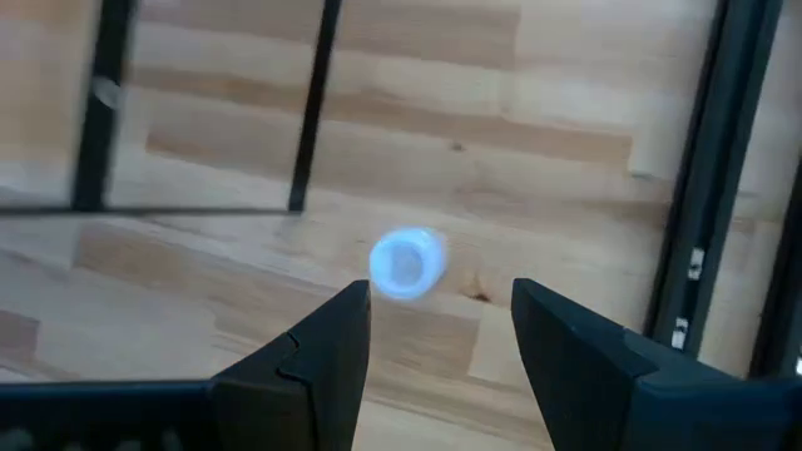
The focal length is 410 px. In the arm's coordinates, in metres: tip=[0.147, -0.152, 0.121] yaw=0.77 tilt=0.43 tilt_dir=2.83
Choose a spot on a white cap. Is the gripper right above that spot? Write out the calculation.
White cap: at (407, 254)
Spot straight below the gripper: (476, 261)
Error right in the picture ≈ -0.028 m
Error up in the picture ≈ 0.007 m
Picture right, in the arm's axes = (cos(yaw), sin(yaw)) = (cos(0.77), sin(0.77)) = (0.718, 0.696)
Picture up, in the arm's axes = (-sin(yaw), cos(yaw)) = (-0.696, 0.718)
Move = error right × picture right + error up × picture up = -0.028 × (0.718, 0.696) + 0.007 × (-0.696, 0.718) = (-0.025, -0.014) m
Goal = tip + move = (0.147, -0.152) + (-0.025, -0.014) = (0.122, -0.166) m
Length of the move = √((-0.025)² + (-0.014)²) = 0.029 m
Lined up (within 0.02 m)? 0.029 ≥ 0.02, so no
